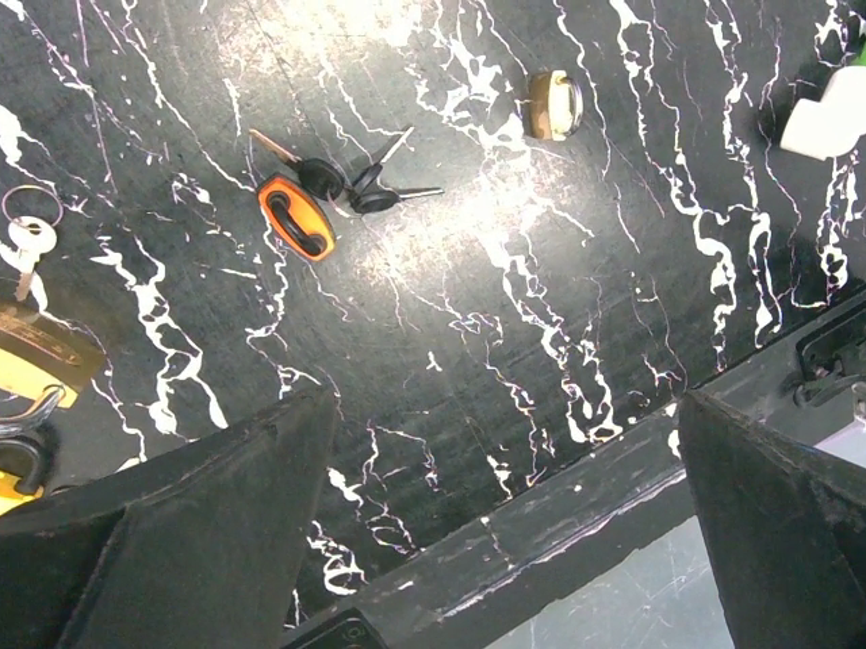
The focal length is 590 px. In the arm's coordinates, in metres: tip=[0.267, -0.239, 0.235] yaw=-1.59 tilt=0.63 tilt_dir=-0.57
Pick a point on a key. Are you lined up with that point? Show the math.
Key: pixel (33, 239)
Going straight down, the gripper lands at: (374, 237)
Error right in the picture ≈ -0.165 m
Error up in the picture ≈ 0.010 m
Picture right, in the arm's axes = (cos(yaw), sin(yaw)) = (cos(-1.59), sin(-1.59)) = (-0.019, -1.000)
Picture up, in the arm's axes = (-sin(yaw), cos(yaw)) = (1.000, -0.019)
Move = error right × picture right + error up × picture up = -0.165 × (-0.019, -1.000) + 0.010 × (1.000, -0.019) = (0.013, 0.165) m
New position = tip + move = (0.267, -0.239) + (0.013, 0.165) = (0.280, -0.074) m
Distance to move = √(0.013² + 0.165²) = 0.166 m
Lined up (within 0.02 m)? 0.166 ≥ 0.02, so no
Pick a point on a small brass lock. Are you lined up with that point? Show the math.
Small brass lock: pixel (552, 106)
Going straight down, the gripper lands at: (374, 237)
Error right in the picture ≈ 0.098 m
Error up in the picture ≈ 0.073 m
Picture right, in the arm's axes = (cos(yaw), sin(yaw)) = (cos(-1.59), sin(-1.59)) = (-0.019, -1.000)
Picture up, in the arm's axes = (-sin(yaw), cos(yaw)) = (1.000, -0.019)
Move = error right × picture right + error up × picture up = 0.098 × (-0.019, -1.000) + 0.073 × (1.000, -0.019) = (0.071, -0.099) m
New position = tip + move = (0.267, -0.239) + (0.071, -0.099) = (0.338, -0.338) m
Distance to move = √(0.071² + (-0.099)²) = 0.122 m
Lined up (within 0.02 m)? 0.122 ≥ 0.02, so no
